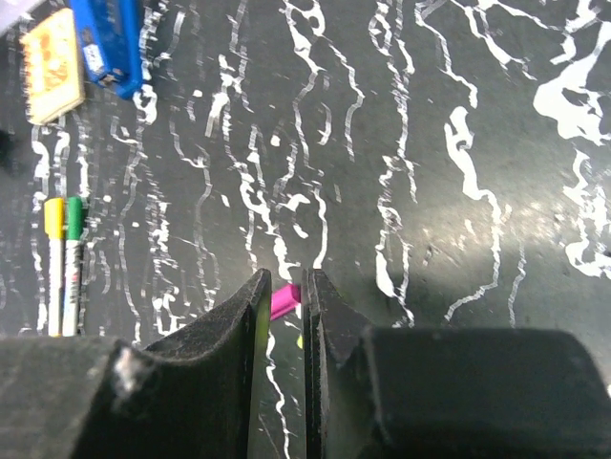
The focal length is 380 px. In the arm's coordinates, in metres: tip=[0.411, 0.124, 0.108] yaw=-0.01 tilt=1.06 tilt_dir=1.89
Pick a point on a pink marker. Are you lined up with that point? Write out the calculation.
Pink marker: pixel (284, 298)
Going straight down, the gripper lands at: (365, 272)
Offset right in the picture: about -0.051 m
Offset up in the picture: about -0.018 m
Picture right, in the arm's axes = (cos(yaw), sin(yaw)) = (cos(-0.01), sin(-0.01)) = (1.000, -0.010)
Picture up, in the arm's axes = (-sin(yaw), cos(yaw)) = (0.010, 1.000)
Move = offset right * picture right + offset up * picture up = -0.051 * (1.000, -0.010) + (-0.018) * (0.010, 1.000) = (-0.051, -0.017) m
New position = tip + move = (0.411, 0.124) + (-0.051, -0.017) = (0.360, 0.107) m
Length of the move = sqrt((-0.051)^2 + (-0.017)^2) = 0.054 m
Lined up (within 0.02 m)? 0.054 >= 0.02, so no
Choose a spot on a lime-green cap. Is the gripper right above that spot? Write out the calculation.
Lime-green cap: pixel (74, 203)
Going straight down, the gripper lands at: (365, 272)
Offset right in the picture: about -0.288 m
Offset up in the picture: about 0.065 m
Picture right, in the arm's axes = (cos(yaw), sin(yaw)) = (cos(-0.01), sin(-0.01)) = (1.000, -0.010)
Picture up, in the arm's axes = (-sin(yaw), cos(yaw)) = (0.010, 1.000)
Move = offset right * picture right + offset up * picture up = -0.288 * (1.000, -0.010) + 0.065 * (0.010, 1.000) = (-0.287, 0.068) m
New position = tip + move = (0.411, 0.124) + (-0.287, 0.068) = (0.124, 0.192) m
Length of the move = sqrt((-0.287)^2 + 0.068^2) = 0.295 m
Lined up (within 0.02 m)? 0.295 >= 0.02, so no
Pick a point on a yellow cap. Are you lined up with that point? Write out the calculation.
Yellow cap: pixel (53, 206)
Going straight down, the gripper lands at: (365, 272)
Offset right in the picture: about -0.321 m
Offset up in the picture: about 0.065 m
Picture right, in the arm's axes = (cos(yaw), sin(yaw)) = (cos(-0.01), sin(-0.01)) = (1.000, -0.010)
Picture up, in the arm's axes = (-sin(yaw), cos(yaw)) = (0.010, 1.000)
Move = offset right * picture right + offset up * picture up = -0.321 * (1.000, -0.010) + 0.065 * (0.010, 1.000) = (-0.320, 0.068) m
New position = tip + move = (0.411, 0.124) + (-0.320, 0.068) = (0.091, 0.192) m
Length of the move = sqrt((-0.320)^2 + 0.068^2) = 0.327 m
Lined up (within 0.02 m)? 0.327 >= 0.02, so no
